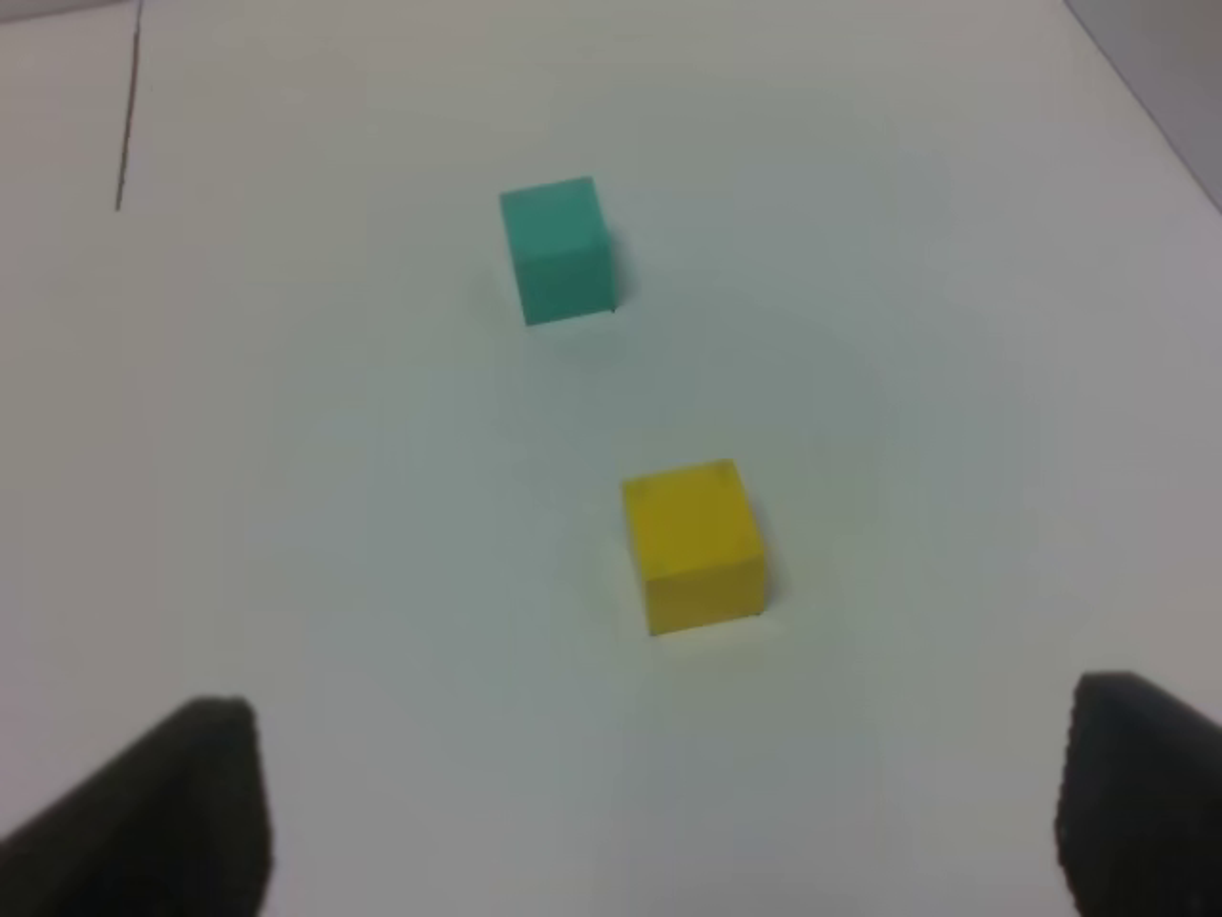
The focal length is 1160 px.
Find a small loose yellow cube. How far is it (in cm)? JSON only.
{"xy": [692, 547], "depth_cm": 37.1}
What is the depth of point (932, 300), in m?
0.49
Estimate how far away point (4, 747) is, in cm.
38.1
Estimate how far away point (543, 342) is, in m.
0.49
